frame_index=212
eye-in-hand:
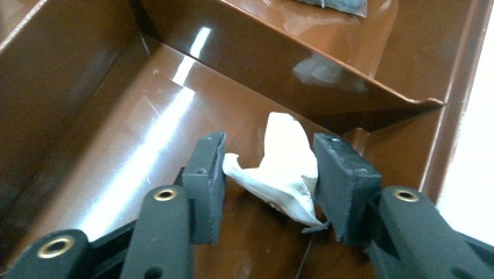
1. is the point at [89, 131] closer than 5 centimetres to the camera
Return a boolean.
False
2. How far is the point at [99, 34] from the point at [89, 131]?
Approx. 4.2 centimetres
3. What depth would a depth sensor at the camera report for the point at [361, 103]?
Approx. 9.8 centimetres
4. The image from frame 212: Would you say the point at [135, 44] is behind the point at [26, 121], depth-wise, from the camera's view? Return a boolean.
True
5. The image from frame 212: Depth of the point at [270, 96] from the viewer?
Approx. 12.6 centimetres
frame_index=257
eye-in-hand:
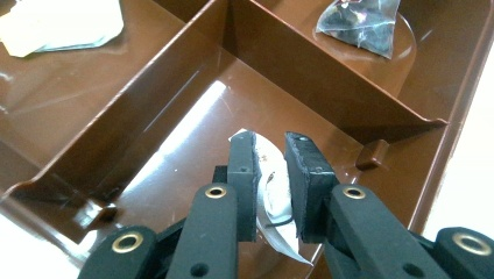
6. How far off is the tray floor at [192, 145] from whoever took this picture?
Approx. 14.8 centimetres
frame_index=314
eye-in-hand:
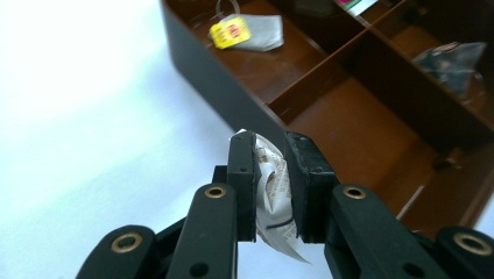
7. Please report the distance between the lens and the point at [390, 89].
Approx. 21.6 centimetres
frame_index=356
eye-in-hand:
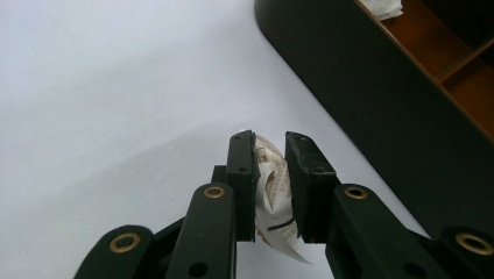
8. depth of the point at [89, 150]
Approx. 12.9 centimetres
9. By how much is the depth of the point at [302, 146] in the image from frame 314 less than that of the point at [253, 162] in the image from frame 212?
3.2 centimetres
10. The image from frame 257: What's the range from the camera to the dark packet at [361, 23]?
Approx. 17.1 centimetres
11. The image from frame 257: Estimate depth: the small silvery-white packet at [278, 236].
Approx. 8.9 centimetres
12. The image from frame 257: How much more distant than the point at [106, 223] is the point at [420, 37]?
Approx. 6.3 centimetres
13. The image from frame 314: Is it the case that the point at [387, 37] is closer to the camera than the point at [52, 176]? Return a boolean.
False
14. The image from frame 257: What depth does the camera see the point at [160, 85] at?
Approx. 12.4 centimetres
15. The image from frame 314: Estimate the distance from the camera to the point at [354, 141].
Approx. 21.3 centimetres
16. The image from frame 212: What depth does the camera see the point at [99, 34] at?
Approx. 10.2 centimetres
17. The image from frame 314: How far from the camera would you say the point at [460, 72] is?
Approx. 23.2 centimetres
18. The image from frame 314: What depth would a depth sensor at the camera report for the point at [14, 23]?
Approx. 21.2 centimetres
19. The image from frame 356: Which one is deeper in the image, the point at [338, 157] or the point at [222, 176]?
The point at [338, 157]
